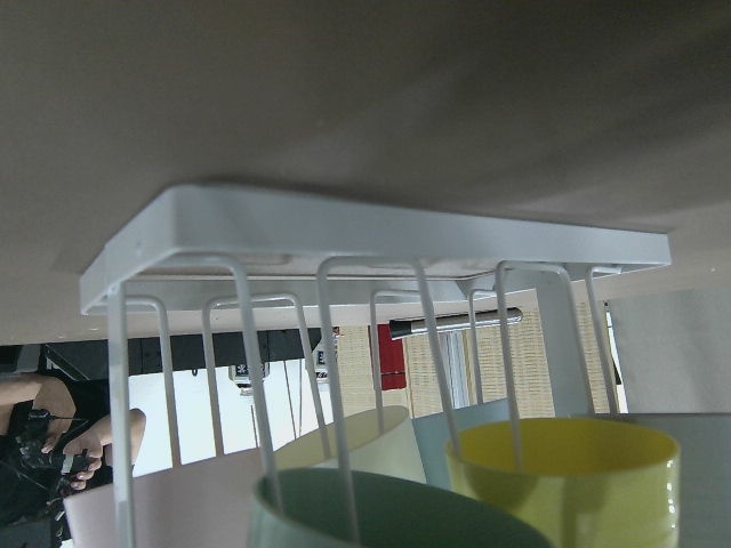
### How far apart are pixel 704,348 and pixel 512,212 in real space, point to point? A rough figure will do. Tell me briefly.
~129cm

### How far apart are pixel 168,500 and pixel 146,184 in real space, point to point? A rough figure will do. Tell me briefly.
~12cm

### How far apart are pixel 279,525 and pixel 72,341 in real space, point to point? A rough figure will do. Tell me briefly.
~59cm

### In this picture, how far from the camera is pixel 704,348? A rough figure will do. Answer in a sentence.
I'd say 121cm.

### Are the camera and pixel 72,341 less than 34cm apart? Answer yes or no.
no

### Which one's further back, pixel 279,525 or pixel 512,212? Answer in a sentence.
Pixel 512,212, it's more distant.

